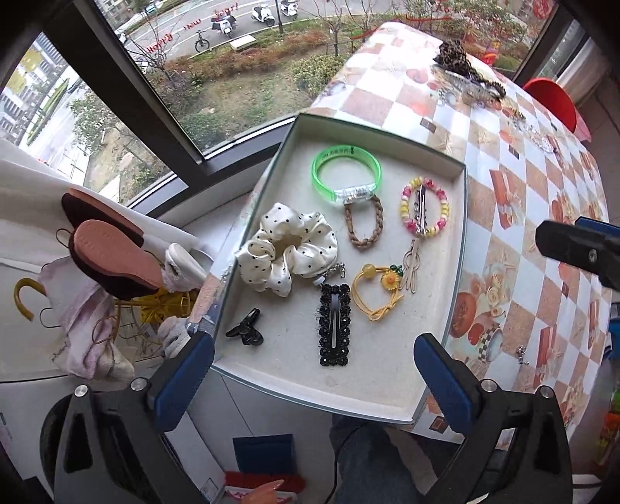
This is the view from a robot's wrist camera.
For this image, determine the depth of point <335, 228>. Somewhere near 24.8 centimeters.
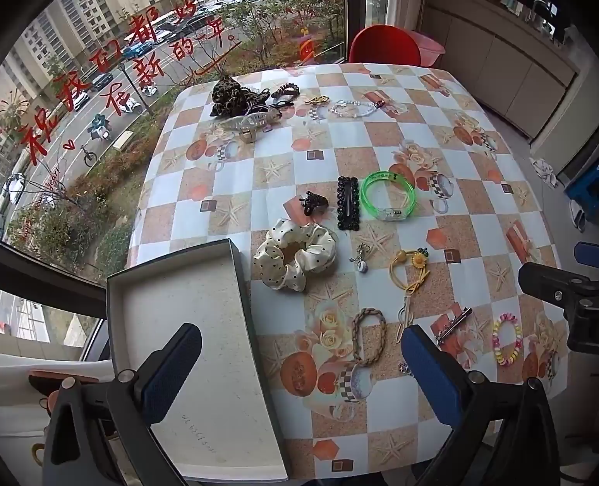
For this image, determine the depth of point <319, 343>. Somewhere near 25.3 centimeters.
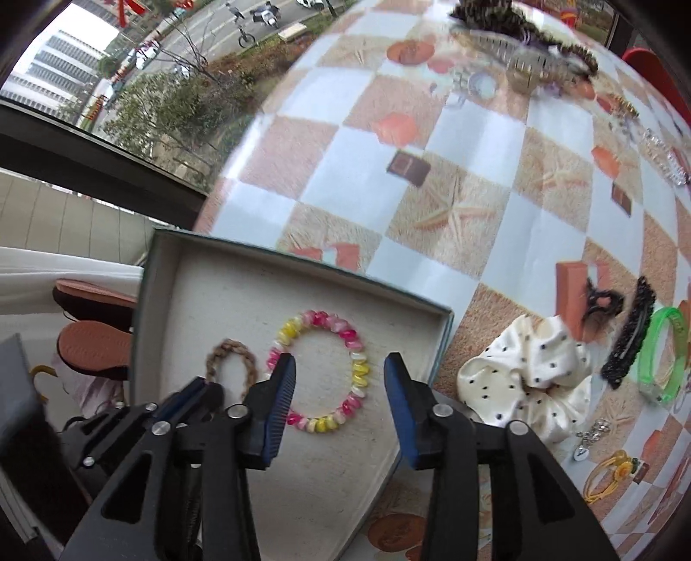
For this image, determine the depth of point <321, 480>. Somewhere near 15.1 centimeters.
